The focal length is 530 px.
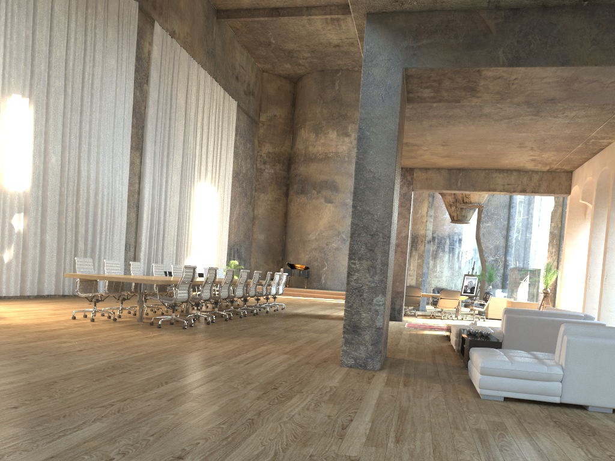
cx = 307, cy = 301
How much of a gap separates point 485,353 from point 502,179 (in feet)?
29.4

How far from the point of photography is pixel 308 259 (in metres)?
27.5

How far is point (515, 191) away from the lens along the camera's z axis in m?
12.7

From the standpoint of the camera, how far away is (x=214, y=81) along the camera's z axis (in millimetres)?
21459

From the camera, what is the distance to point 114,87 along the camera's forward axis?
1475 centimetres

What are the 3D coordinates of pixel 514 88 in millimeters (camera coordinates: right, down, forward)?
(2343, -2417, 5976)

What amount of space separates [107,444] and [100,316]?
7231 mm

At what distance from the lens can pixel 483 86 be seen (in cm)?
597

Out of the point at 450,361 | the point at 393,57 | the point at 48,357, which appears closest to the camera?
the point at 48,357

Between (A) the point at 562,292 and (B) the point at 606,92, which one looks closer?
(B) the point at 606,92

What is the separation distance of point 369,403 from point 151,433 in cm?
181

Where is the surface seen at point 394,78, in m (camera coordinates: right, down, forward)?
(0.94, -2.39, 5.65)

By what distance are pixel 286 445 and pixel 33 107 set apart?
11.9 m

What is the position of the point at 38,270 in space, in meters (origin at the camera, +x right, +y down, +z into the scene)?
(-6.38, -0.74, 12.49)

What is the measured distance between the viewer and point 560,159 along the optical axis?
37.1ft

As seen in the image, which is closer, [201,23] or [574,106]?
[574,106]

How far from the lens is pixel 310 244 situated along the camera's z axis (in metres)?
27.5

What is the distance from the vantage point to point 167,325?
874 cm

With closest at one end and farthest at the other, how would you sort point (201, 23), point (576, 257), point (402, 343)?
point (402, 343) < point (576, 257) < point (201, 23)

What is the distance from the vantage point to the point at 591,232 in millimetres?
10616

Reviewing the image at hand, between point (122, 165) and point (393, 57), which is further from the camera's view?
point (122, 165)

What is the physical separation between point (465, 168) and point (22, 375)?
11132 mm

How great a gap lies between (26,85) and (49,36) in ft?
5.17
